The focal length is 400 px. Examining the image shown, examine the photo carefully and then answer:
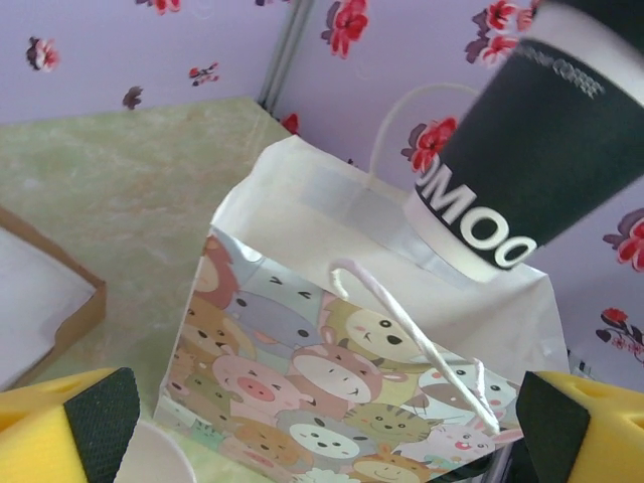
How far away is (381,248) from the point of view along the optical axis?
0.32m

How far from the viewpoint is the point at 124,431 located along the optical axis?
0.09 metres

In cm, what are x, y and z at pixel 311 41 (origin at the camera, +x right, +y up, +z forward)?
(-2.1, 39.7, 78.4)

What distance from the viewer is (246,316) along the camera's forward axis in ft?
0.70

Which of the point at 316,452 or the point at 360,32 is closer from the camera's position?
the point at 316,452

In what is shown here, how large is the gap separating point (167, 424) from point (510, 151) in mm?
360

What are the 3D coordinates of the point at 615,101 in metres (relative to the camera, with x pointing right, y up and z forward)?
(0.105, 0.050, 0.140)

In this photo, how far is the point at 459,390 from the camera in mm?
197

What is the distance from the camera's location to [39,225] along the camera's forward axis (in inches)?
17.56

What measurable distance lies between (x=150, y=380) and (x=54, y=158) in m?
0.34

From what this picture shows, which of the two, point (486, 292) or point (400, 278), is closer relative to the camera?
point (486, 292)

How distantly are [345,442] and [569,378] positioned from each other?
224mm

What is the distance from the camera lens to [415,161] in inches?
29.31

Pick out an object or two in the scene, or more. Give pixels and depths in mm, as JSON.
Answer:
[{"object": "takeout coffee", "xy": [532, 150], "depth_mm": 157}, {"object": "cartoon-animal paper bag", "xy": [332, 371], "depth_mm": 223}]

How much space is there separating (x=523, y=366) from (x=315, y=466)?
0.18m

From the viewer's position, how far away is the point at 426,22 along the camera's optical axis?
25.56 inches

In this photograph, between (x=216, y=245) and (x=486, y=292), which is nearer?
(x=216, y=245)

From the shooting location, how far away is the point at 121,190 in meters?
0.53
